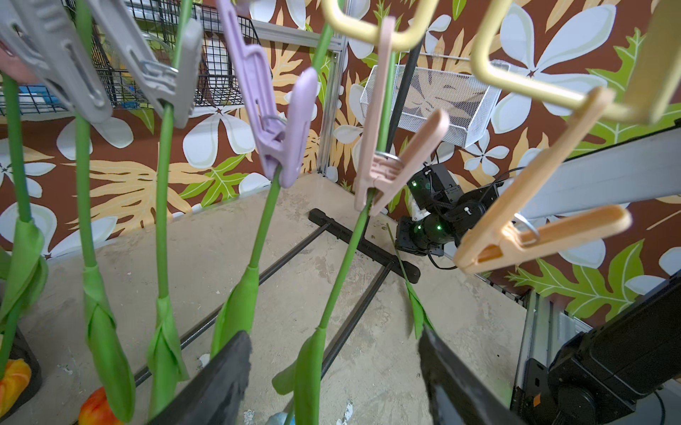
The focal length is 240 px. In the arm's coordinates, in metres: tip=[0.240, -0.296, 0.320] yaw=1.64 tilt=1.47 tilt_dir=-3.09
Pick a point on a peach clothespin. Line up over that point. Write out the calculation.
Peach clothespin: pixel (495, 245)
Spot straight below the gripper: below the image
Gap right in the image ≈ 0.068 m
Gap up in the image ≈ 0.032 m
Image right, in the arm's axes = (cos(yaw), sin(yaw)) = (cos(1.64), sin(1.64)) = (-0.069, 0.998)
Image up, in the arm's axes = (-sin(yaw), cos(yaw)) = (-0.998, -0.069)
Move = gap right · image right + gap up · image up = 0.068 · (-0.069, 0.998) + 0.032 · (-0.998, -0.069) = (-0.037, 0.066) m
Target = tip + move = (0.240, -0.296) + (-0.037, 0.066) = (0.203, -0.230) m
Length of the move = √((-0.037)² + 0.066²) = 0.076 m
Lined up before moving (within 0.02 m)? 0.076 ≥ 0.02, so no
